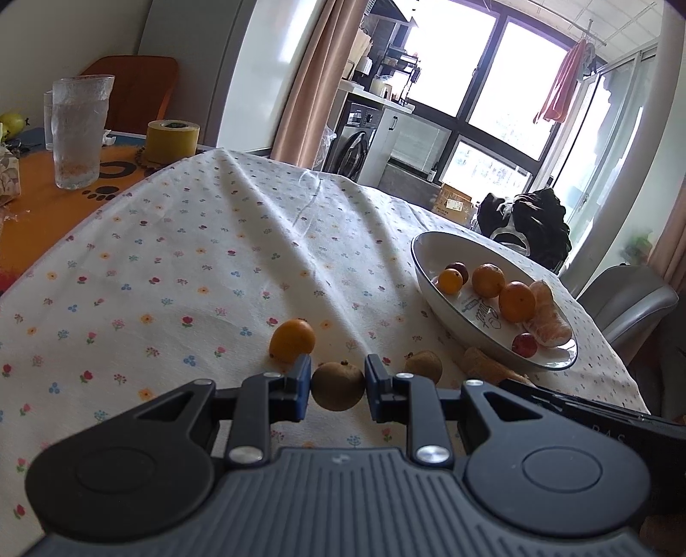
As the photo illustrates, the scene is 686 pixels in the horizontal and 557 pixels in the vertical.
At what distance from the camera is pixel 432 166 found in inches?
106.22

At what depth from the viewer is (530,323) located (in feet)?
0.987

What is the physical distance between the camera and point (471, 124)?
236.4 cm

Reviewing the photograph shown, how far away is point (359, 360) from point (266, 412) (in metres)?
0.122

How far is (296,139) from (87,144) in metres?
1.007

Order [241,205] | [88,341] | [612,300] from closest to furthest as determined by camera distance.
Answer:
1. [88,341]
2. [241,205]
3. [612,300]

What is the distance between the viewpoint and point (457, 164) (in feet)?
8.600

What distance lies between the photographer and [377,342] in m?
0.230

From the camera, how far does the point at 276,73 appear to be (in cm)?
89.1

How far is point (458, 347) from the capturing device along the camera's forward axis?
0.253 metres

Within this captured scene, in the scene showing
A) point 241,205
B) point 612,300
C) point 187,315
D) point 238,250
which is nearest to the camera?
point 187,315

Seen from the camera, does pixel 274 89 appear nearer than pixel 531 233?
Yes

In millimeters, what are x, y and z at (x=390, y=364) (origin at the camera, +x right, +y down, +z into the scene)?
(36, 55, 214)

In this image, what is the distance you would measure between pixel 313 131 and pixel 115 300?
1211mm

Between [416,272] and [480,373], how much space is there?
0.331 feet

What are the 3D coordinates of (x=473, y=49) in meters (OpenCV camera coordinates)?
(1.179, -2.082, 2.050)

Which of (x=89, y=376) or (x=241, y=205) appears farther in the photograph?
(x=241, y=205)

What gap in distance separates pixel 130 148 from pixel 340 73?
1.005 meters

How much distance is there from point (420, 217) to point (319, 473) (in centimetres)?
48.6

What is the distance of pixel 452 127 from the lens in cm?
244.4

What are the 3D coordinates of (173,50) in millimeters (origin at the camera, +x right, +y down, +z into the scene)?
(-547, -776, 727)

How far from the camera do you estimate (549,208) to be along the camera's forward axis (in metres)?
1.095

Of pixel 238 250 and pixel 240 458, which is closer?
pixel 240 458
